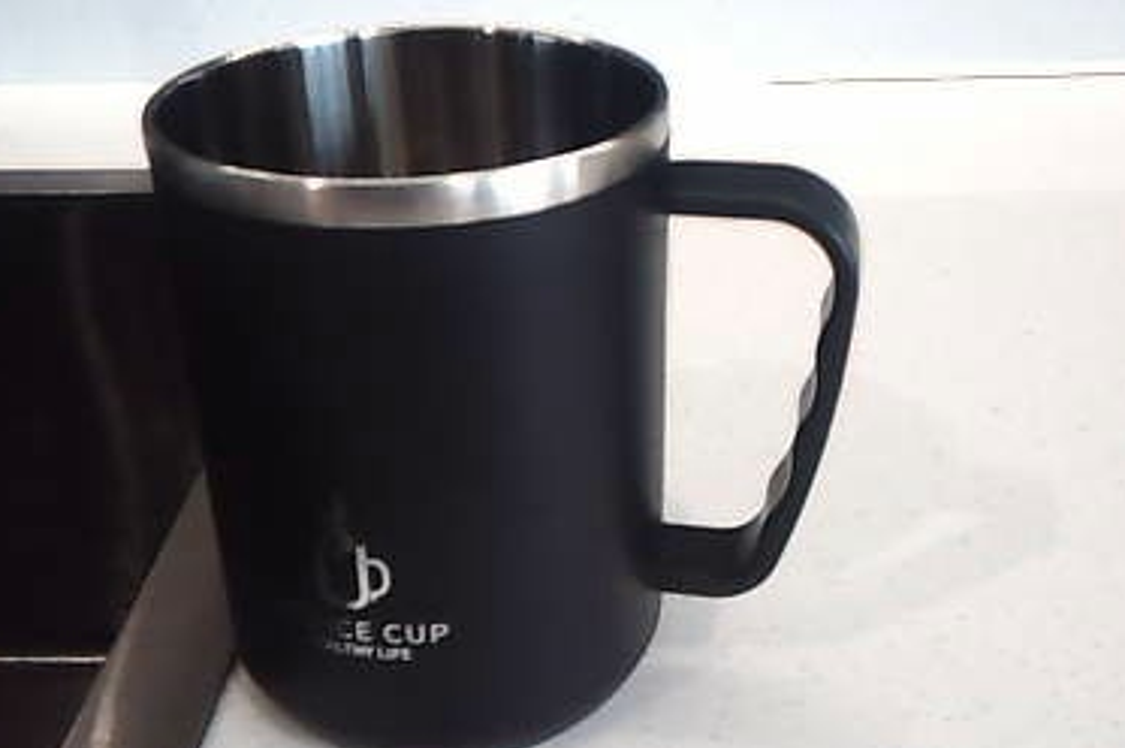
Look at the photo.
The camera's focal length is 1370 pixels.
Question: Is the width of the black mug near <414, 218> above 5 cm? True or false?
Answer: true

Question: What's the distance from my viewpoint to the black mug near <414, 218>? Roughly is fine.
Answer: Close to 0.18 m.

